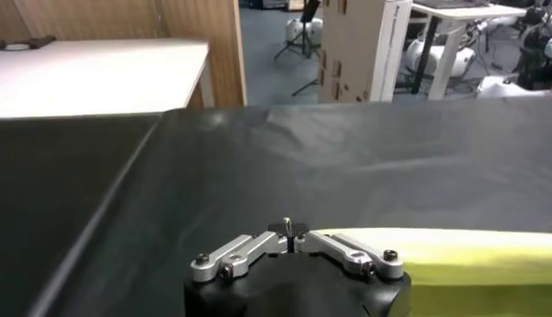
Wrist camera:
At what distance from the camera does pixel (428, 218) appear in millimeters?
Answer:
325 mm.
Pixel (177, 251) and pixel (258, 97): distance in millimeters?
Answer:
2283 mm.
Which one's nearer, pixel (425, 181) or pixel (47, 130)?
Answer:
Pixel (425, 181).
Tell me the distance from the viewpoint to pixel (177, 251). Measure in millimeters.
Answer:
295 mm.
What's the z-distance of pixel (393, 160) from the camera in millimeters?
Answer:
409 mm.
